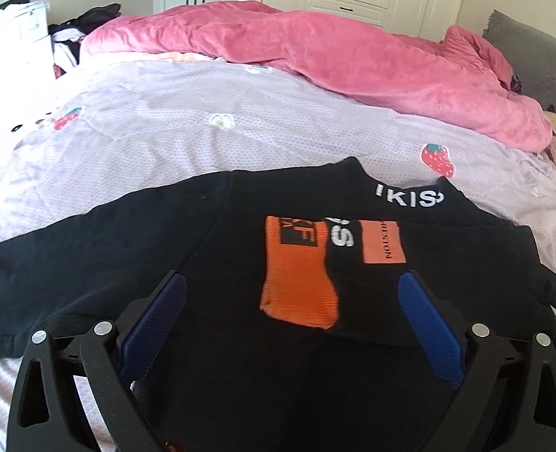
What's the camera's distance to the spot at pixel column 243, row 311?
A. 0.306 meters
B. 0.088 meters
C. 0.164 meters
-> C.
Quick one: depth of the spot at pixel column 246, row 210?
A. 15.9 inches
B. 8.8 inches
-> B.
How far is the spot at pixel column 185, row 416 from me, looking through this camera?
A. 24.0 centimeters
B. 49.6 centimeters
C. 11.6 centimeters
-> C.
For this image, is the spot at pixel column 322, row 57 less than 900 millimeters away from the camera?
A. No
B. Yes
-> B.
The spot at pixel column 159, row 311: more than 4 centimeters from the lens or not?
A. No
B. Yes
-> B.
